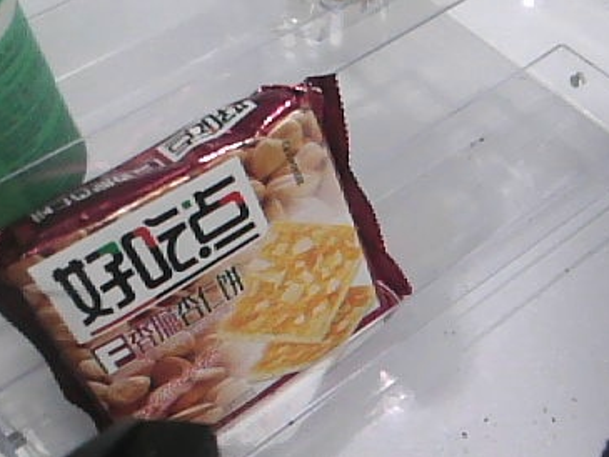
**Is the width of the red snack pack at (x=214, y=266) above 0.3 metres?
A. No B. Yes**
A

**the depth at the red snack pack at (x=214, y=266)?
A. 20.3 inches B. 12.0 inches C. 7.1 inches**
B

